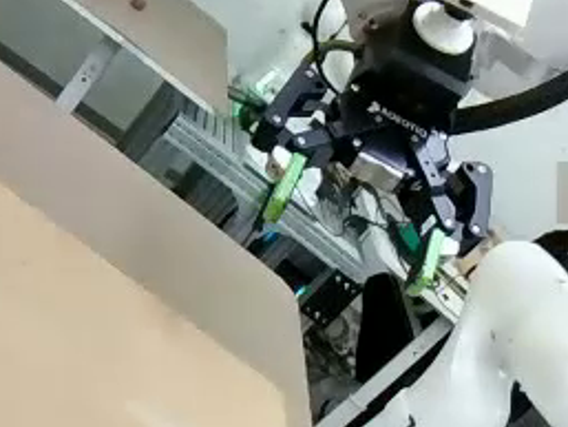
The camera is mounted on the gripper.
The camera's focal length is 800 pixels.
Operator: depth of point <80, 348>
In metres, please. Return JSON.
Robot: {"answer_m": 0.366}
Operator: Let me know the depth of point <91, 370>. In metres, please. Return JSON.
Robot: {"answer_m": 0.360}
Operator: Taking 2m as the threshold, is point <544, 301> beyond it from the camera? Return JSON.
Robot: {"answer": false}
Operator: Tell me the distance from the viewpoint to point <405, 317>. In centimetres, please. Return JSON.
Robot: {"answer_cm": 208.2}
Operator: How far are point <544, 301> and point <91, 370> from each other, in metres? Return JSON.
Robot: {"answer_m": 0.546}
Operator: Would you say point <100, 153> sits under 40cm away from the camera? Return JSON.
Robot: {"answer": false}
